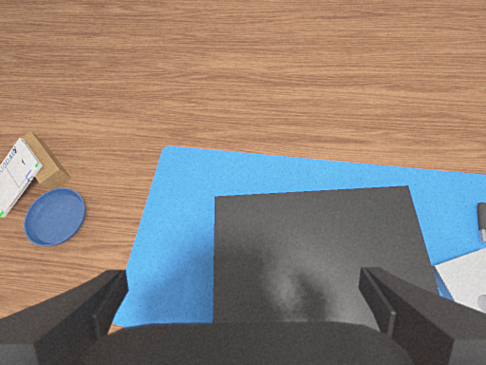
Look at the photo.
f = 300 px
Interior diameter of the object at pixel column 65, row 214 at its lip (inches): 3 inches
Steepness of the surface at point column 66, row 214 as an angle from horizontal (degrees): 0°
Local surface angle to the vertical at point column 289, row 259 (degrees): 90°
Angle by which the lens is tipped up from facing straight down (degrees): 26°
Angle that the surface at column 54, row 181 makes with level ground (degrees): 90°
